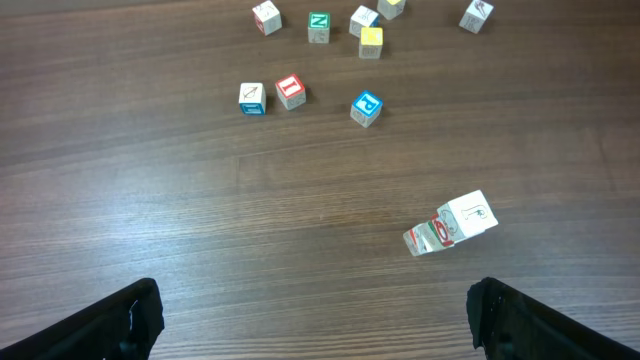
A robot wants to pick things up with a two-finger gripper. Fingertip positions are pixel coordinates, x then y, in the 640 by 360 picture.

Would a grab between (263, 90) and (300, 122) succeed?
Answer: No

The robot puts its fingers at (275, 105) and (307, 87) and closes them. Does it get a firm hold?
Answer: Yes

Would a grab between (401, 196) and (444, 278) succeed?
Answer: No

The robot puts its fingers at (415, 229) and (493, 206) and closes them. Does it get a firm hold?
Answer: Yes

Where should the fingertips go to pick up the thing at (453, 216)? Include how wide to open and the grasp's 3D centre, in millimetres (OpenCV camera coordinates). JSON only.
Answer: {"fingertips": [[436, 182], [478, 263]], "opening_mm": 76, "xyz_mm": [118, 35, 279]}

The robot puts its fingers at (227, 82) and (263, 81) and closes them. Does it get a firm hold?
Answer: No

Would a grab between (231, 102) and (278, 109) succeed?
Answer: Yes

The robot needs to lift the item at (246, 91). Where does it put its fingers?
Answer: [[237, 102], [273, 102]]

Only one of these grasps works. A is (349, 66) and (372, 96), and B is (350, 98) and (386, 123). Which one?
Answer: B

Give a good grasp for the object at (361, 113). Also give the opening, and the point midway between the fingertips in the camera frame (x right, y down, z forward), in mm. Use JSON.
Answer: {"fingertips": [[350, 102], [381, 124]], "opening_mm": 53, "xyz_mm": [61, -92, 441]}

